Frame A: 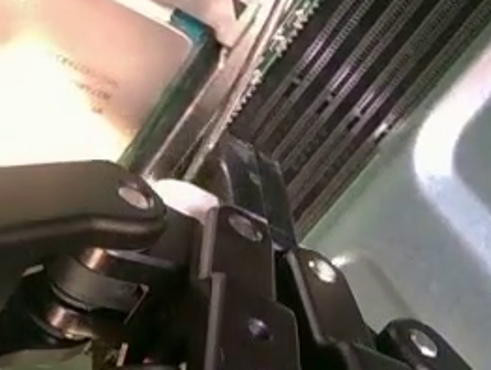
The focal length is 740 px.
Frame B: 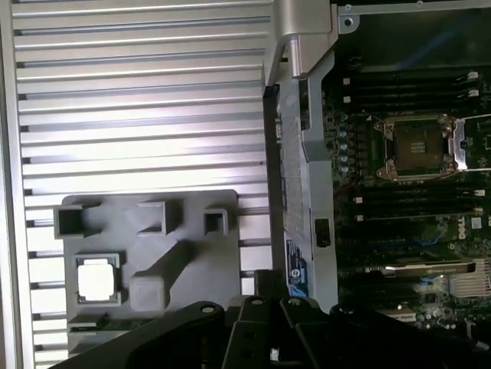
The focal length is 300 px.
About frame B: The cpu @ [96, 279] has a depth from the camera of 36.0 centimetres.
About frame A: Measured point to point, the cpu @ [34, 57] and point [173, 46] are 2.5 centimetres apart.
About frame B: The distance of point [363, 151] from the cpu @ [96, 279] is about 35.0 centimetres.
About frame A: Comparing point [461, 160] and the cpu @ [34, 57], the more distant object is point [461, 160].
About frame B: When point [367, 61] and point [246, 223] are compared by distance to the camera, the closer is point [367, 61].
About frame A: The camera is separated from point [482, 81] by 17.7 centimetres.
